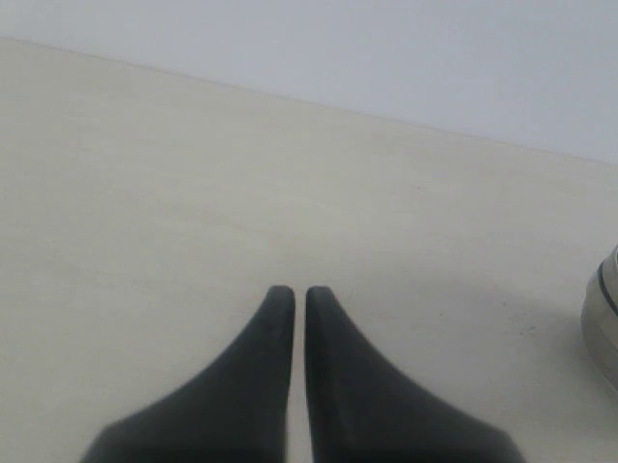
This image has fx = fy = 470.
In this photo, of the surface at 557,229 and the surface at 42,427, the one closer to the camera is the surface at 42,427.
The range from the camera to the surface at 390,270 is 422 mm.
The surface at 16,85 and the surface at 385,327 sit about 508 mm from each other.
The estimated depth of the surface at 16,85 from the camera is 566 mm.
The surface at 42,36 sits 654 mm from the camera.
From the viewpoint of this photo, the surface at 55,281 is 344 mm away.
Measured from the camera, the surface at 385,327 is 368 mm away.
